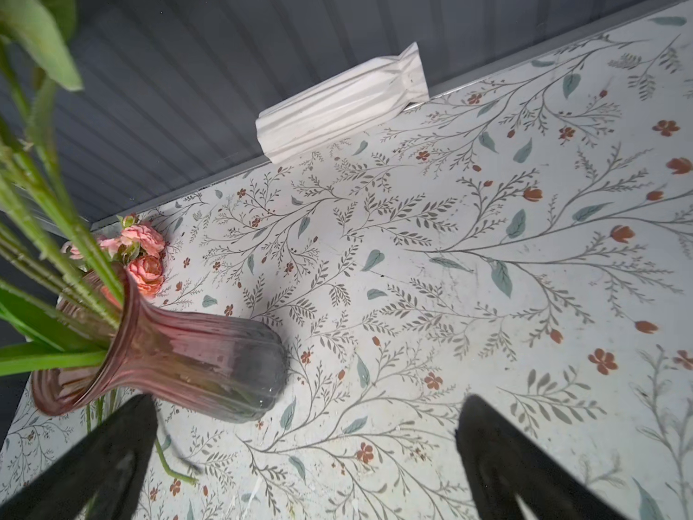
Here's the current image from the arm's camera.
> How far is it from the fingertips to the vase @ <209, 362>?
(1) 34.6 centimetres (2) 20.7 centimetres
2
